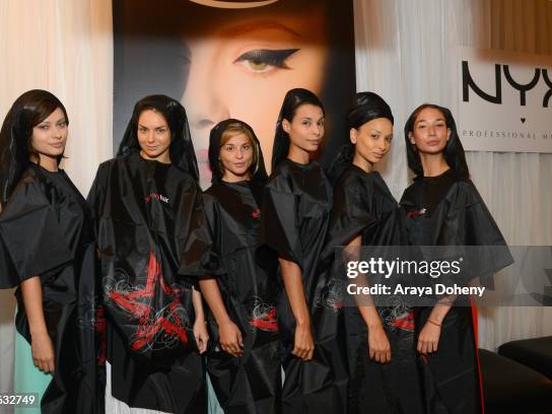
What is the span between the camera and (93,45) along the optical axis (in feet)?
7.69

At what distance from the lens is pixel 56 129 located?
1741 millimetres

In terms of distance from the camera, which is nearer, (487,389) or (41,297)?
(41,297)

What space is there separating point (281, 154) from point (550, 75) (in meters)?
1.96

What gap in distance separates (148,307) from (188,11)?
1477mm

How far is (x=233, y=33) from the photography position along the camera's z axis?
248 cm

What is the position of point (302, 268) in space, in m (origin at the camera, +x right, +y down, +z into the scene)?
(0.10, 0.22, 1.79)

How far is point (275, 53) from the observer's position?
2.53 metres

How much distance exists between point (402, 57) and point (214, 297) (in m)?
1.72

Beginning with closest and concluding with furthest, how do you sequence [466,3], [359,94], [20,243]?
[20,243] < [359,94] < [466,3]

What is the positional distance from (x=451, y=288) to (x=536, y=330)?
1.51 metres

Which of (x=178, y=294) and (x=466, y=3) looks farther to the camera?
(x=466, y=3)

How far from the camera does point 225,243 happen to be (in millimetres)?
1840

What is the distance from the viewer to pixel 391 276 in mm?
1869

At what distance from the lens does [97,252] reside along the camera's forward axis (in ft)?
5.95

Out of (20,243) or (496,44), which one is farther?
(496,44)

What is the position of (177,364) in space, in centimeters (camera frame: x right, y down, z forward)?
(-35, 56, 177)

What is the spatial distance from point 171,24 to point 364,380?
1.83m

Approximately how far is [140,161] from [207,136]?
644mm

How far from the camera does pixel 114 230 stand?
175 cm

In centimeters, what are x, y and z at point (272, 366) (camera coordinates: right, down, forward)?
(-1, 57, 177)

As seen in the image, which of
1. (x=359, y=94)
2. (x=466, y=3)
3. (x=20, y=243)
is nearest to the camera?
(x=20, y=243)

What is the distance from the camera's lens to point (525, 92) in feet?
9.36
